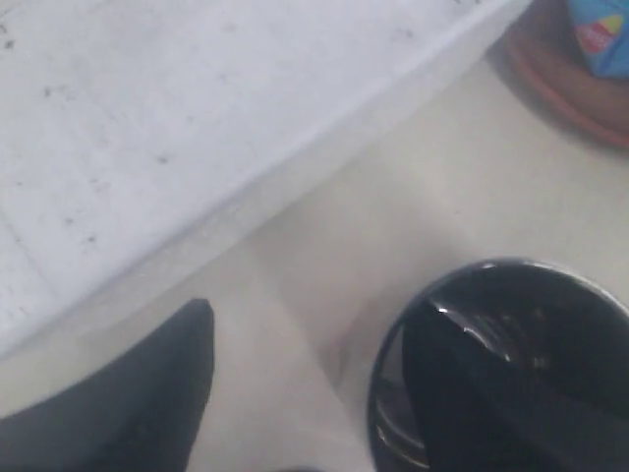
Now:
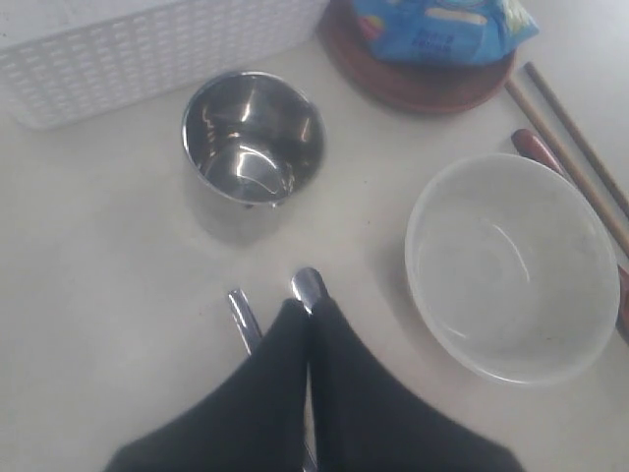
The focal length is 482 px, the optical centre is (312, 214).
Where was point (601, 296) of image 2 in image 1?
out of view
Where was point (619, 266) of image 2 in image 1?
out of view
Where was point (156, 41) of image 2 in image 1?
[253, 201]
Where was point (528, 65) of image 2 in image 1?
out of view
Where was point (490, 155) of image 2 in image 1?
out of view
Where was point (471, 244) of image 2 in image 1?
out of view
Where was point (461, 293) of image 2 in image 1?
out of view
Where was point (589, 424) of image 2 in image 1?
out of view
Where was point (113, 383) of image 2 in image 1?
out of view
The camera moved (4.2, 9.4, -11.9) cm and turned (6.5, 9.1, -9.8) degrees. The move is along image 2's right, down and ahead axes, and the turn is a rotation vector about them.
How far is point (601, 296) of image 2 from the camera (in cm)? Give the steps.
Same point in image 1: out of view, so can't triangulate
Estimated depth ≈ 27.9 cm
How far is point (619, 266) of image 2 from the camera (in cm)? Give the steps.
Same point in image 1: out of view, so can't triangulate
Estimated depth ≈ 33.3 cm
